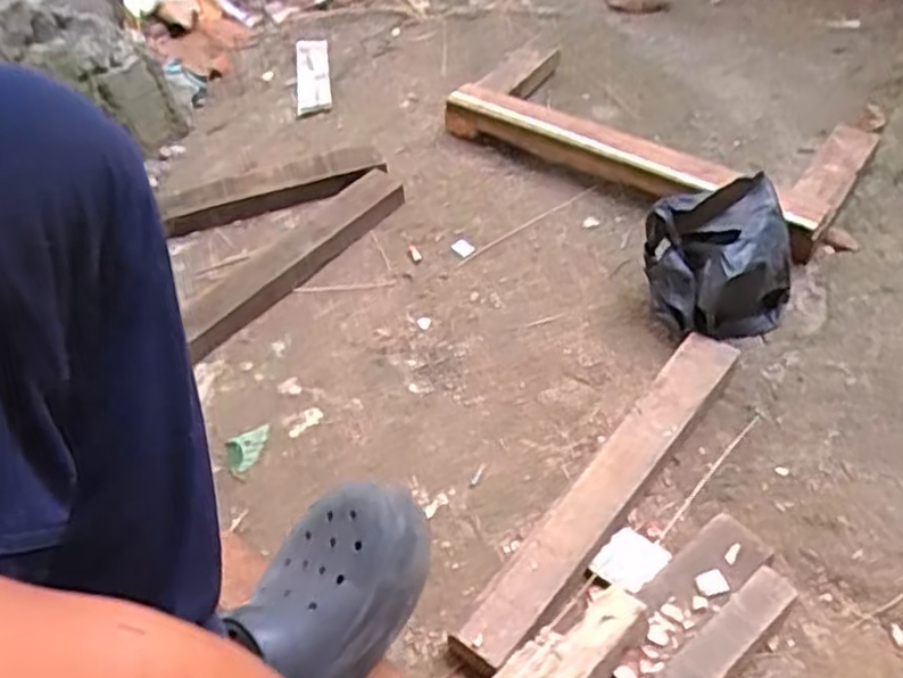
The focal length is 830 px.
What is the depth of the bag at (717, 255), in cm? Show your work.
Edge pixels: (740, 177), (739, 339)
Physical size ≈ 19.2 cm
Size in the image = √((740 - 739)² + (339 - 177)²) = 162 px
Depth = focal length · physical size / size in the image = 830 · 19.2 / 162 = 98.4 cm
